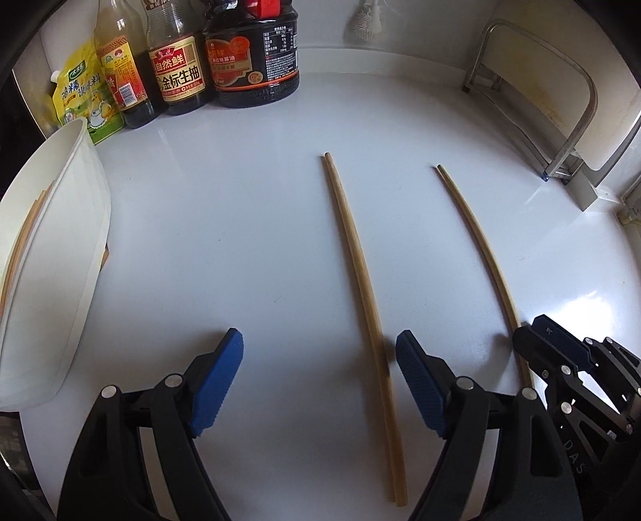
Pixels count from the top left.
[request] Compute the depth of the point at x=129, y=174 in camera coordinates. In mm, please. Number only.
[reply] 174
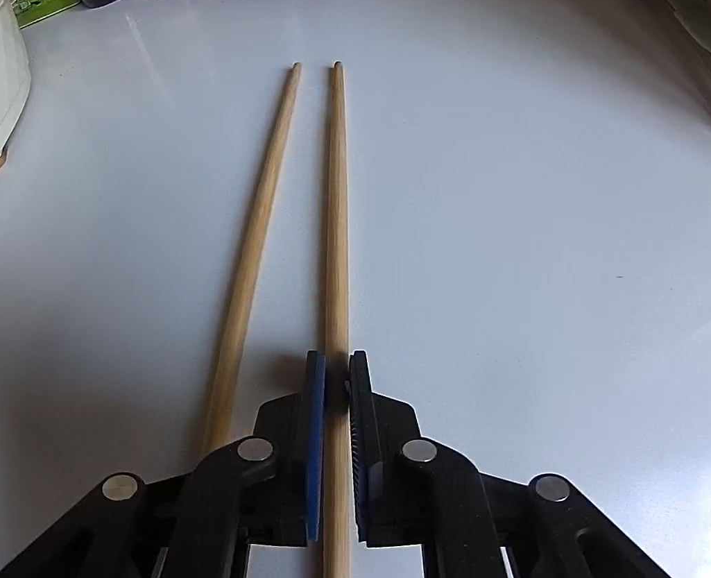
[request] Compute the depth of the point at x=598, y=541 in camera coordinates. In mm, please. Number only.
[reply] 54
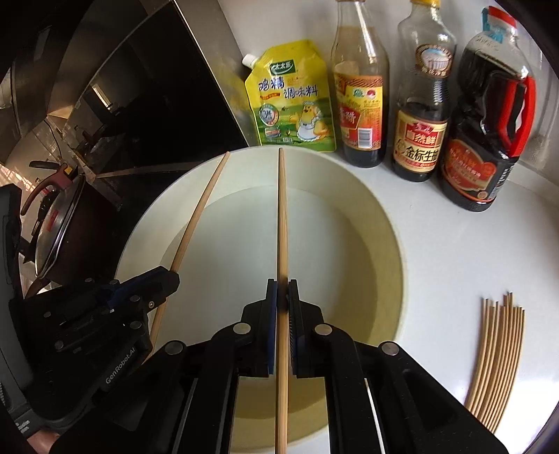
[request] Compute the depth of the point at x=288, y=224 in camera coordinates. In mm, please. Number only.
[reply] 227
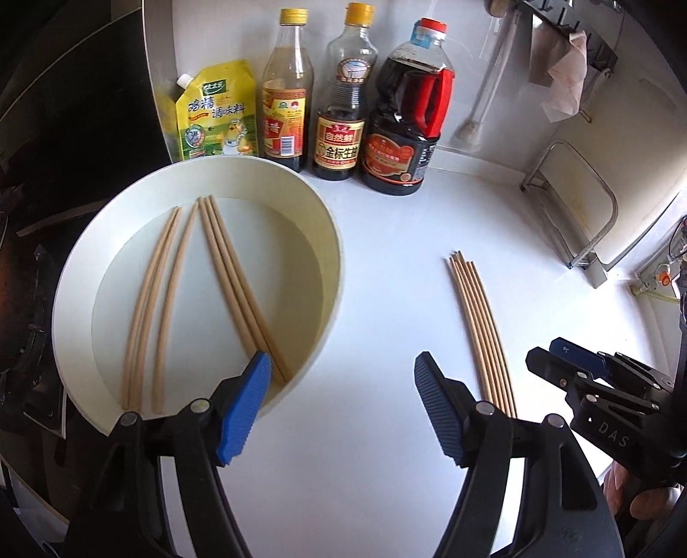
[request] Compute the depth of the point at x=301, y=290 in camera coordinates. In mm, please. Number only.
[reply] 235
